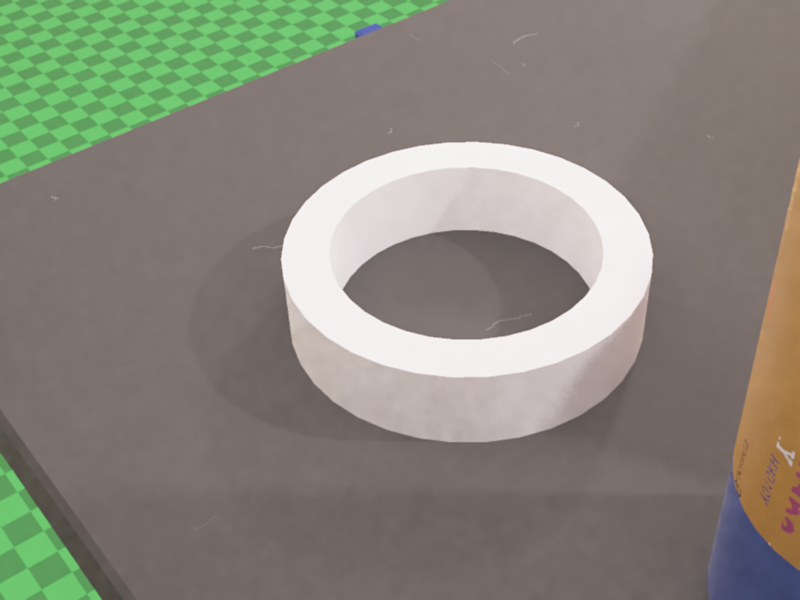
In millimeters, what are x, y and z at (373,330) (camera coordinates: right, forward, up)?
(-7, 307, -8)

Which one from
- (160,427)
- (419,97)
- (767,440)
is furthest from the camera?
(419,97)

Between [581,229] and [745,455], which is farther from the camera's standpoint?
[581,229]

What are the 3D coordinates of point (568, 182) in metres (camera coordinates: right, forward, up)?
(0.050, 0.352, 0.035)

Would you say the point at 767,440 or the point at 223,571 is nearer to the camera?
the point at 767,440

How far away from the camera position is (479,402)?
0.299 metres

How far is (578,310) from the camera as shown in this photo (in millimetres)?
310

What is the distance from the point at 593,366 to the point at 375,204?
0.089 metres

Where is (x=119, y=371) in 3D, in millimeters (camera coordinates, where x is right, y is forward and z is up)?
(-78, 334, -20)

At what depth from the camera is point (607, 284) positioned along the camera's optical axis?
31.7 cm

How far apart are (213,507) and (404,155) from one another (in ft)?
0.418

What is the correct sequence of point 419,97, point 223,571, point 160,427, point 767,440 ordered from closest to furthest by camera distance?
point 767,440
point 223,571
point 160,427
point 419,97

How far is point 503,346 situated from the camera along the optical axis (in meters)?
0.301

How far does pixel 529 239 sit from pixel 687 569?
0.414 feet

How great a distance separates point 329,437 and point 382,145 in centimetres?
13.5

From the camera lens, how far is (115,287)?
361 mm

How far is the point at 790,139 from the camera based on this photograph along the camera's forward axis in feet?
1.334

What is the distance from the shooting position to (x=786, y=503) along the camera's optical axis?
8.79 inches

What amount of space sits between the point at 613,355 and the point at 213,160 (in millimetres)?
167

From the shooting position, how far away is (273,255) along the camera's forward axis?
1.213ft

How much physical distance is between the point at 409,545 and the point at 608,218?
113mm

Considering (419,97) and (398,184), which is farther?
(419,97)

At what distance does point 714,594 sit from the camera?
10.47 inches
